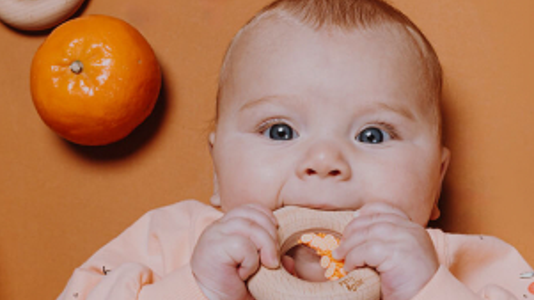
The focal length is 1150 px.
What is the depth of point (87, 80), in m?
0.624
